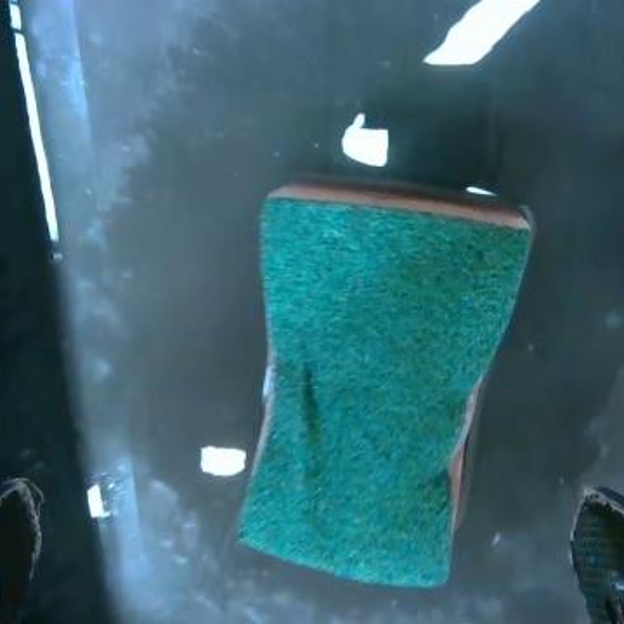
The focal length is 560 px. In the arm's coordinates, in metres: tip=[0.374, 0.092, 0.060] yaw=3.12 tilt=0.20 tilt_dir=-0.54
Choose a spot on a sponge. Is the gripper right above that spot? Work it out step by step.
Sponge: at (385, 382)
Going straight down, the gripper lands at: (330, 410)
Gap right in the picture ≈ 0.012 m
Gap up in the picture ≈ 0.009 m
Picture right, in the arm's axes = (cos(yaw), sin(yaw)) = (cos(3.12), sin(3.12)) = (-1.000, 0.022)
Picture up, in the arm's axes = (-sin(yaw), cos(yaw)) = (-0.022, -1.000)
Move = gap right × picture right + gap up × picture up = 0.012 × (-1.000, 0.022) + 0.009 × (-0.022, -1.000) = (-0.012, -0.009) m
Goal = tip + move = (0.374, 0.092) + (-0.012, -0.009) = (0.362, 0.083) m
Length of the move = √((-0.012)² + (-0.009)²) = 0.015 m
Lined up (within 0.02 m)? 0.015 < 0.02, so yes
